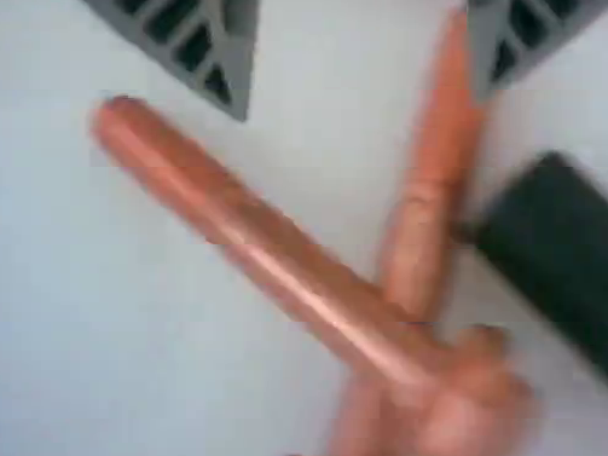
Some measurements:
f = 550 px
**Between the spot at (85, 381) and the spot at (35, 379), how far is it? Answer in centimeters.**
1.5cm.

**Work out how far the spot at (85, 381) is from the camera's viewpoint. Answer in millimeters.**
169mm.

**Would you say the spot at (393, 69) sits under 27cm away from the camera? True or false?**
True.

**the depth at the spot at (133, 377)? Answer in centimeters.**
17.1cm.

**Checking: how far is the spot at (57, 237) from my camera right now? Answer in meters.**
0.155m.

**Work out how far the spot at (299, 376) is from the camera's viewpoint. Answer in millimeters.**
178mm.

